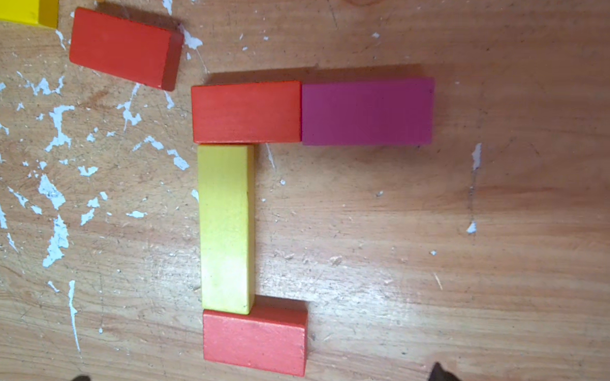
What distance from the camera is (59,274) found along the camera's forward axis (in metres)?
0.22

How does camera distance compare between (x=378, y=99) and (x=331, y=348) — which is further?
(x=331, y=348)

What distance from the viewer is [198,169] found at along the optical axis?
0.659 feet

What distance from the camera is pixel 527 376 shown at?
0.636 ft

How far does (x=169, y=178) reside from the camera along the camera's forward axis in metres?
0.20

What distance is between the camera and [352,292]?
19.9 centimetres

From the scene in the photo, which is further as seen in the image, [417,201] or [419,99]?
[417,201]

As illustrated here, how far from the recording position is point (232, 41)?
7.40 inches

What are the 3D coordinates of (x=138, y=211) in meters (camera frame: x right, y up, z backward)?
(-0.106, -0.012, -0.209)

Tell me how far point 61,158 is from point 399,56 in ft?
0.70

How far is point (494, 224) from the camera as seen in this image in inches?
7.30

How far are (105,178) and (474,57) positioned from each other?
216 mm

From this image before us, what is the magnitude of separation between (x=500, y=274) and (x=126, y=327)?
22.6cm

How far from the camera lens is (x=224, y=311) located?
0.20 metres

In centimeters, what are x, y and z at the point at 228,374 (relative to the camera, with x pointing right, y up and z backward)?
(-5.0, -11.0, -21.7)

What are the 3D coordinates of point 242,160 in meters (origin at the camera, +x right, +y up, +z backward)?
(-0.034, 0.015, -0.182)

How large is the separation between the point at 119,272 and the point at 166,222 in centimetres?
5.0

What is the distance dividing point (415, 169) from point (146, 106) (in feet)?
0.51

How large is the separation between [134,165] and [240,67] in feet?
0.28

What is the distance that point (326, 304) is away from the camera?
0.663 feet
